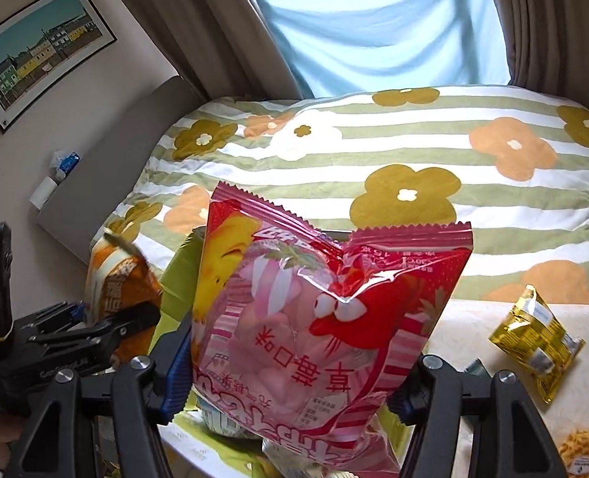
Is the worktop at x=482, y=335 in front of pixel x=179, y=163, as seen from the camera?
Yes.
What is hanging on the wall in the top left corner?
A framed picture of buildings
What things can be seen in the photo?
Snack packets, a green container, black grippers, flowered fabric, curtains and a framed picture
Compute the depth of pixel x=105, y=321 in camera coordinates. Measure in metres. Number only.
0.147
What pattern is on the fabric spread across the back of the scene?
Green and white stripes with large flowers
